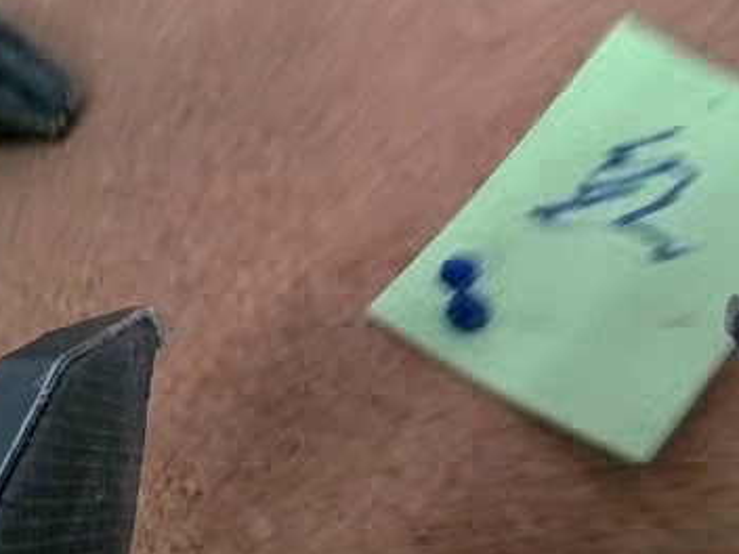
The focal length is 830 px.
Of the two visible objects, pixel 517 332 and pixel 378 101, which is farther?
pixel 378 101

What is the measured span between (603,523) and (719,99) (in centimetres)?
8.3

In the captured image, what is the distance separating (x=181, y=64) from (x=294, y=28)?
0.028 metres

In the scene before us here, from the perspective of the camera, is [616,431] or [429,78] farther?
[429,78]

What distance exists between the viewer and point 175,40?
201mm

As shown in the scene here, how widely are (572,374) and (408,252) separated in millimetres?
38

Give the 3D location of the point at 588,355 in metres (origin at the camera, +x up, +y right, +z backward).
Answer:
(-0.012, 0.034, -0.129)

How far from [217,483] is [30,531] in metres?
0.067

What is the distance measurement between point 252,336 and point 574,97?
3.04 inches

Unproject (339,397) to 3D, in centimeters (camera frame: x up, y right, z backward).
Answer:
(-2.0, -0.5, -13.5)

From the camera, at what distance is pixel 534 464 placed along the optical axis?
0.122 meters

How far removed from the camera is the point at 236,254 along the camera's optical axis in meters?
0.157

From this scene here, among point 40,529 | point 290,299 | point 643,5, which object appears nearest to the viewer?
point 40,529

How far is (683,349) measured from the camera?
12.7cm

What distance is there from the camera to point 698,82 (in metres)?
0.156

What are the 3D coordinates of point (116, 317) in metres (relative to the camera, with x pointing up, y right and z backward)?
(-0.005, -0.029, -0.096)

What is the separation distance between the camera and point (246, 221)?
0.531 feet

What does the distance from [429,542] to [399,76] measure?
0.099m

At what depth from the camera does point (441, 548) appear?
0.386 ft

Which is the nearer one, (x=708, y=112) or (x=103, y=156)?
(x=708, y=112)

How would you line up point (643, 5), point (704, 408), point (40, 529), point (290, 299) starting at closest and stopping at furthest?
point (40, 529), point (704, 408), point (290, 299), point (643, 5)

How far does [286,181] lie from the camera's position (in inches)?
6.52

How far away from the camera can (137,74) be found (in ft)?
0.644
